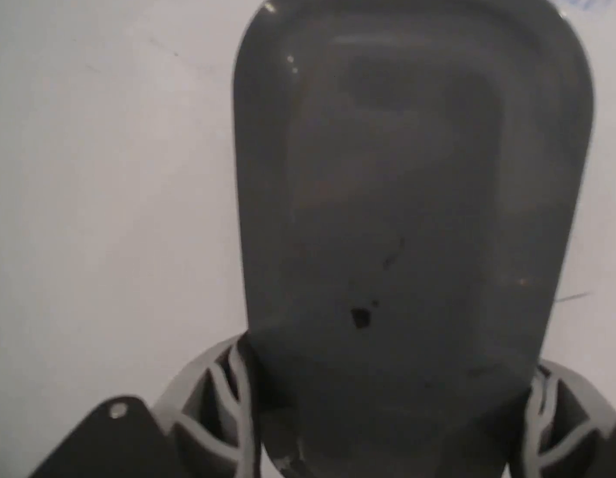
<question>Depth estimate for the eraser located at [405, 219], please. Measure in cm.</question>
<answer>7.2 cm.</answer>
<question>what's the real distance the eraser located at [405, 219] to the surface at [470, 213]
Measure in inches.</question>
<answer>0.4 in.</answer>
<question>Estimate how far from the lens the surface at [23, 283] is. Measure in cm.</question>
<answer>16.4 cm.</answer>
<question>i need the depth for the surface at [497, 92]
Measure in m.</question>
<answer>0.060 m.</answer>
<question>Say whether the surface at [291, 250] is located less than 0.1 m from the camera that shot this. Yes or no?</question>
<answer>Yes.</answer>
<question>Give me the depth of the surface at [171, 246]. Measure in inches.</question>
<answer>4.9 in.</answer>
